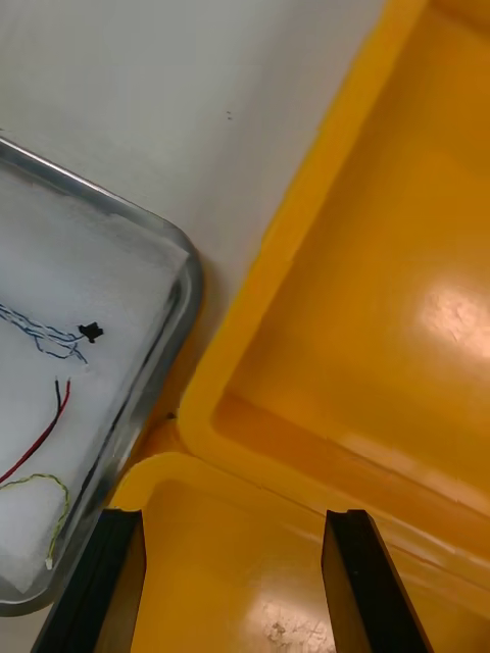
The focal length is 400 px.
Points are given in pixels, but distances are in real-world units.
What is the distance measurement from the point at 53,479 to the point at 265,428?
143 mm

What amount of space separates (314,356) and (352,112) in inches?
5.51

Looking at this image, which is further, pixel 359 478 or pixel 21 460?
pixel 21 460

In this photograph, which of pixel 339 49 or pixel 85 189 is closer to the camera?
pixel 85 189

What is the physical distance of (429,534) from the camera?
8.28 inches

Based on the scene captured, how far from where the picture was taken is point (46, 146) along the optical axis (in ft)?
0.78

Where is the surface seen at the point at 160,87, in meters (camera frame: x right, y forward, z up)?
(-0.045, 0.237, 0.142)

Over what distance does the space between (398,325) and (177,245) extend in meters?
0.15

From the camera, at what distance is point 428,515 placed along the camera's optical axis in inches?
9.28

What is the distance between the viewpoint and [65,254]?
0.24m

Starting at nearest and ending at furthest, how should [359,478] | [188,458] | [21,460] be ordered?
[188,458]
[359,478]
[21,460]

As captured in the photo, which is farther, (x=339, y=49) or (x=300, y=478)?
(x=339, y=49)

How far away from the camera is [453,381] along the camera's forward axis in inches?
10.49

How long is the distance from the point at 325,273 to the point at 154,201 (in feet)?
0.38

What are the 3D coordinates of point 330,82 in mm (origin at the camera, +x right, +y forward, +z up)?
(57, 241, 148)

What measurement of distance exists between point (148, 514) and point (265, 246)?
0.642ft

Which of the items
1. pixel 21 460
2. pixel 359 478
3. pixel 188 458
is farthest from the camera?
pixel 21 460

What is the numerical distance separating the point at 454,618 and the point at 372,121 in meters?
0.35

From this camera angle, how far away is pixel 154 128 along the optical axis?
240 millimetres

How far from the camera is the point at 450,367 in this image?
10.44 inches

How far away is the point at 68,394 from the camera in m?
0.25

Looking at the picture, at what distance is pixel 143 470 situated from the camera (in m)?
0.20

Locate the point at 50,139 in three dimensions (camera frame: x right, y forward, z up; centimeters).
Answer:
(-11.1, 23.8, 11.1)
